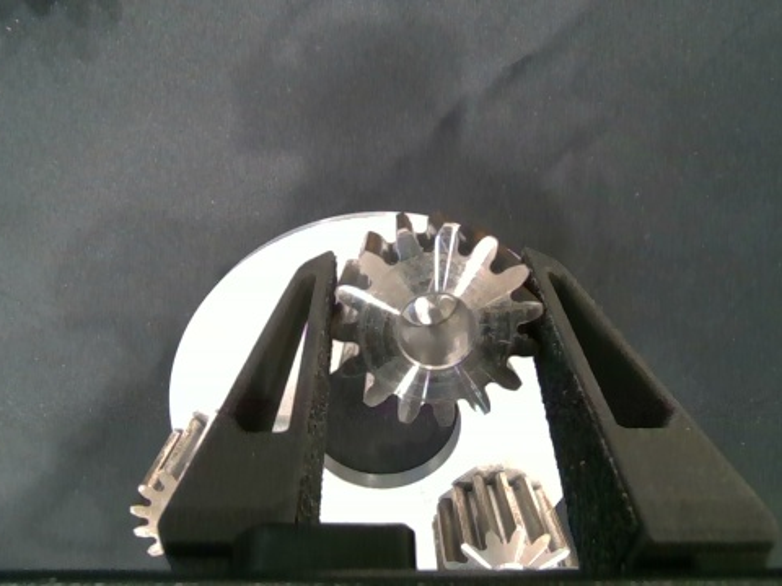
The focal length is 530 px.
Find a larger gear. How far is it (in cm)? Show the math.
Pixel: (432, 316)
Edges: (403, 421), (460, 231)
Span in pixels = sqrt((460 - 403)**2 + (421 - 231)**2) = 198 px
True span ~ 4.1 cm
Depth = focal length * true span / span in pixels = 530 * 4.1 / 198 = 11.0 cm
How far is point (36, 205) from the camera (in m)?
0.152
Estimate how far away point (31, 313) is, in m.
0.164
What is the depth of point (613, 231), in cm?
15.5
